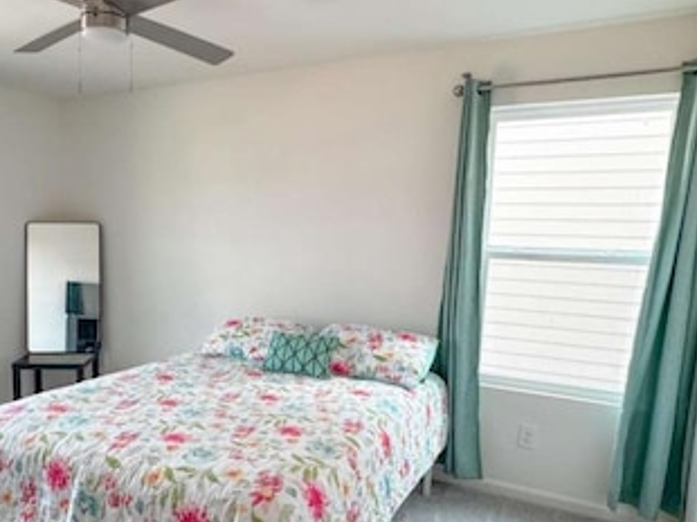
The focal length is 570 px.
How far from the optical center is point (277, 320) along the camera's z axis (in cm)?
351

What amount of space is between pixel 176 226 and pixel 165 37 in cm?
200

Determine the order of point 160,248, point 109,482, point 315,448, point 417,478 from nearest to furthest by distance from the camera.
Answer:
point 109,482
point 315,448
point 417,478
point 160,248

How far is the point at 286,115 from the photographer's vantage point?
142 inches

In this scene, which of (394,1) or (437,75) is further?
(437,75)

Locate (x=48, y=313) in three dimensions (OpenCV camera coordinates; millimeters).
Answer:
(-2271, 393, 3920)

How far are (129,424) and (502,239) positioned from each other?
84.8 inches

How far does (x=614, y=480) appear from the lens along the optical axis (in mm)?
2886

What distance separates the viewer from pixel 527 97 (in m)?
3.17

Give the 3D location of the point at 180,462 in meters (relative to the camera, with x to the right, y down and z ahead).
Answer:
(-0.55, 0.65, 1.73)

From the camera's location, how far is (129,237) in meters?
4.05

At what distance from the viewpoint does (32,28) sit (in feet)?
9.11

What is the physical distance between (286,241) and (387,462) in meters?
1.75

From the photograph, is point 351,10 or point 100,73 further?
point 100,73

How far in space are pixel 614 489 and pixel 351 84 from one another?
2520 mm

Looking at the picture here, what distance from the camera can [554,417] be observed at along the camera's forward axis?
3.13 m

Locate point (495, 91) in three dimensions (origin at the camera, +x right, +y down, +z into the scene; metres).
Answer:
(0.71, -0.86, 3.21)

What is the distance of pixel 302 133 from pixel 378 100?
0.50 m

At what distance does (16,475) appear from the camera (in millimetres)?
1796

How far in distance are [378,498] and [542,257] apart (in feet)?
5.33

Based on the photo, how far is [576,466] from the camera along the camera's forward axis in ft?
10.1

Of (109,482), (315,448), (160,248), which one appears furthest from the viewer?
(160,248)

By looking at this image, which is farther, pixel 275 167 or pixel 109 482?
pixel 275 167
